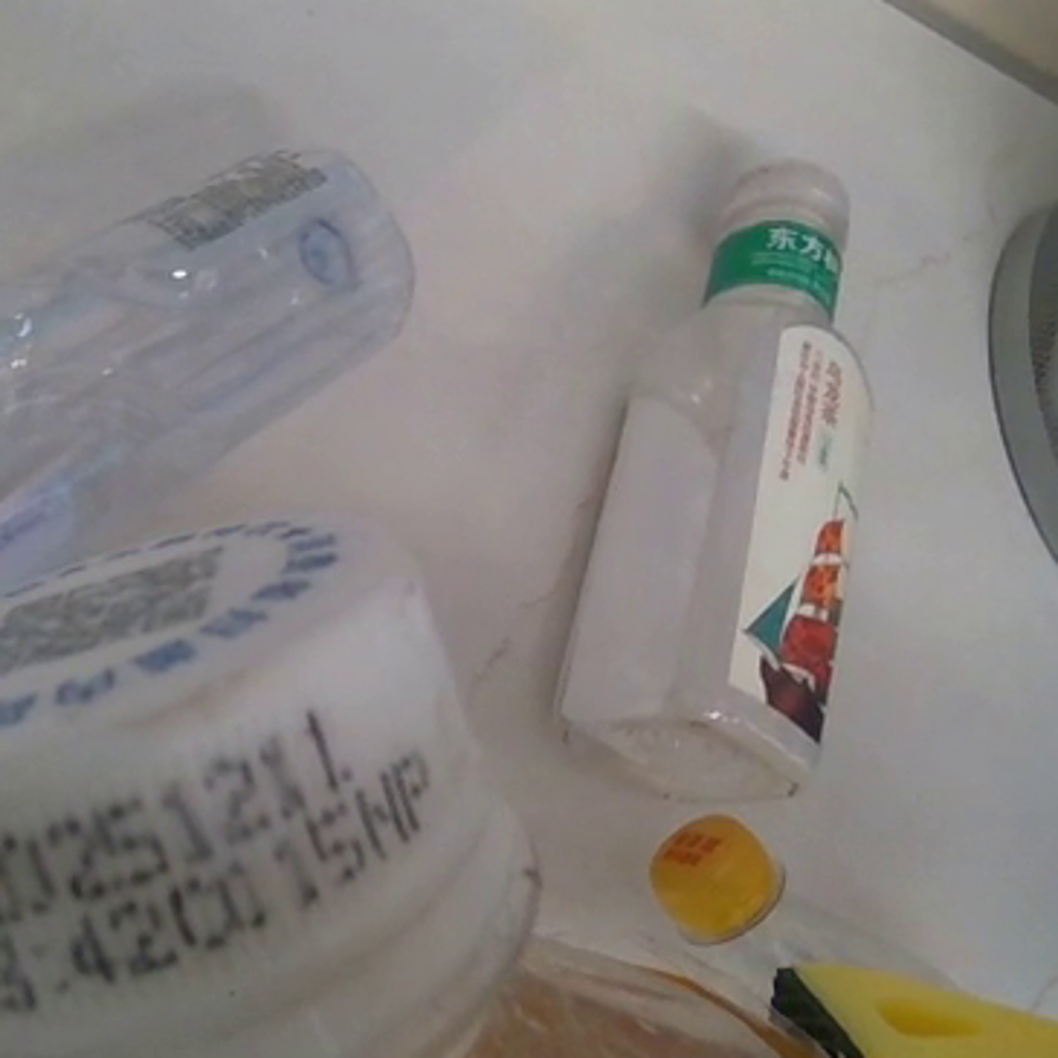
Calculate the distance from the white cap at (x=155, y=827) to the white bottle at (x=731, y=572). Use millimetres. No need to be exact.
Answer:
247 mm
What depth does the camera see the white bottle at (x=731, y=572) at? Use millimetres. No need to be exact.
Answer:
283 mm
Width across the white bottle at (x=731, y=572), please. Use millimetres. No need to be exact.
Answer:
66 mm
